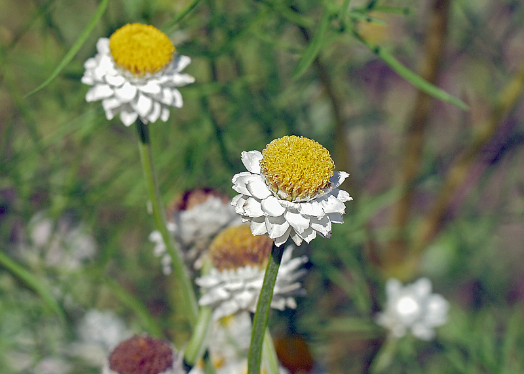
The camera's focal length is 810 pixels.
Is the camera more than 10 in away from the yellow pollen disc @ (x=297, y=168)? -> no
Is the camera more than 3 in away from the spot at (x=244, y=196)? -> yes
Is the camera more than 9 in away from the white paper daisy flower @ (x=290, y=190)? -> no
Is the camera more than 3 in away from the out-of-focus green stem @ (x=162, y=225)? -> yes
